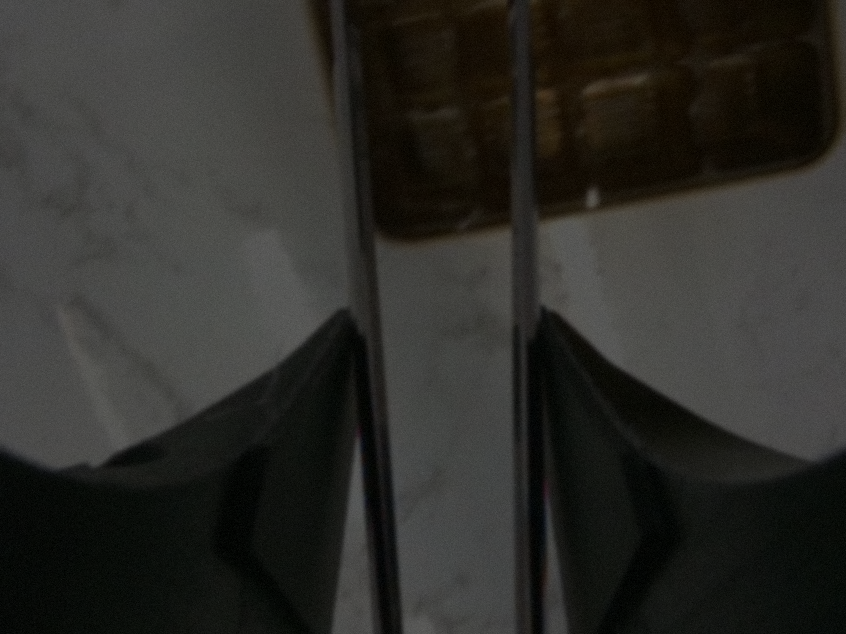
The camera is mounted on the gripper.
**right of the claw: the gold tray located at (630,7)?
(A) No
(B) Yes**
(B)

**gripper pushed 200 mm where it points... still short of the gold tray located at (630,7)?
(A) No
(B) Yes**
(A)

